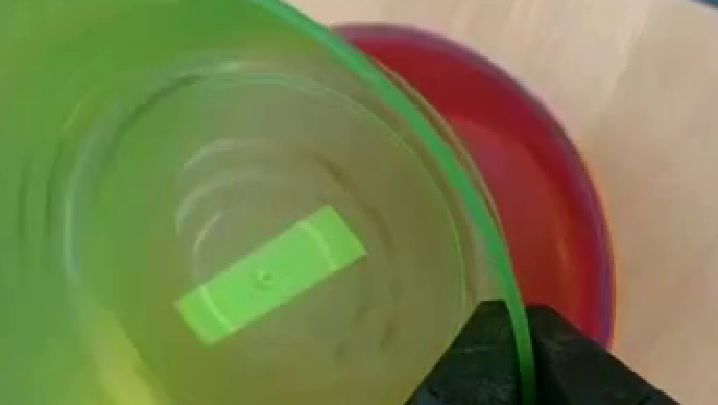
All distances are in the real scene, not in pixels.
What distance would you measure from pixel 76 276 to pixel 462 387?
112 mm

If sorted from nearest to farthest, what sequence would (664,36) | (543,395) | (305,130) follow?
(543,395) < (305,130) < (664,36)

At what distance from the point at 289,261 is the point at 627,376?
0.086m

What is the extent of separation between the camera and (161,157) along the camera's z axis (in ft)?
0.486

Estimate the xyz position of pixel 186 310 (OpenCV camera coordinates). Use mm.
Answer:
(-37, 24, 155)

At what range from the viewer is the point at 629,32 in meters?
0.188

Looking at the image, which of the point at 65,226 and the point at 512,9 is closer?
the point at 65,226

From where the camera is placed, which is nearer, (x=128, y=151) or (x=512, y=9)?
(x=128, y=151)

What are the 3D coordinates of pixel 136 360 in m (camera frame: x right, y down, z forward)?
(-0.049, 0.036, 0.159)

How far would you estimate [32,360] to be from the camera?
0.157m

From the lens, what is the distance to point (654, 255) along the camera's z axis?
0.179 metres

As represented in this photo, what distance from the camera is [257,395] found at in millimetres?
151

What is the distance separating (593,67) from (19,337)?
0.162 metres

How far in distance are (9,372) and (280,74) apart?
0.089 meters

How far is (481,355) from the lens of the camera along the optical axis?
8.1 centimetres

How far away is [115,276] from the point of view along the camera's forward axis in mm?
157

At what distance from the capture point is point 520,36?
203mm

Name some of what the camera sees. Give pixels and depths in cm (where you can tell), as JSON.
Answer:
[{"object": "red bowl", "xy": [508, 170]}, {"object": "lime green bowl", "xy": [136, 213], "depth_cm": 15.3}]
